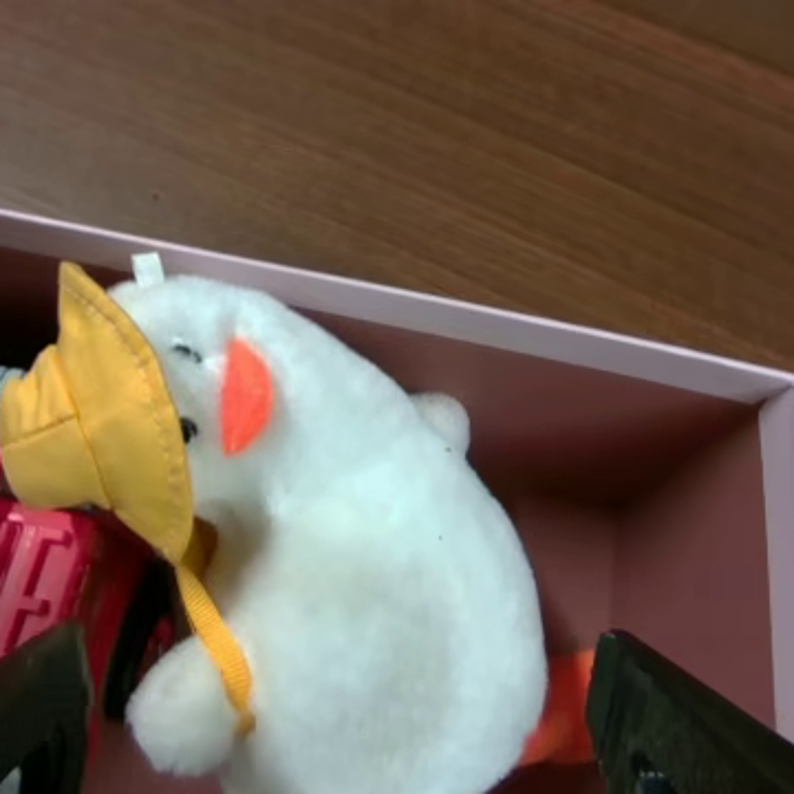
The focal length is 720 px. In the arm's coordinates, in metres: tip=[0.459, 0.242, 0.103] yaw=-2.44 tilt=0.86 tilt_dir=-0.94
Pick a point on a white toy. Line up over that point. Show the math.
White toy: pixel (371, 585)
Where the gripper would land: (336, 671)
Gap right in the picture ≈ 0.006 m
Gap up in the picture ≈ 0.015 m
Picture right, in the arm's axes = (cos(yaw), sin(yaw)) = (cos(-2.44), sin(-2.44)) = (-0.764, -0.645)
Picture up, in the arm's axes = (-sin(yaw), cos(yaw)) = (0.645, -0.764)
Move = gap right × picture right + gap up × picture up = 0.006 × (-0.764, -0.645) + 0.015 × (0.645, -0.764) = (0.005, -0.015) m
New position = tip + move = (0.459, 0.242) + (0.005, -0.015) = (0.464, 0.227) m
Distance to move = √(0.005² + (-0.015)²) = 0.016 m
Lined up before moving (within 0.02 m)? 0.016 < 0.02, so yes
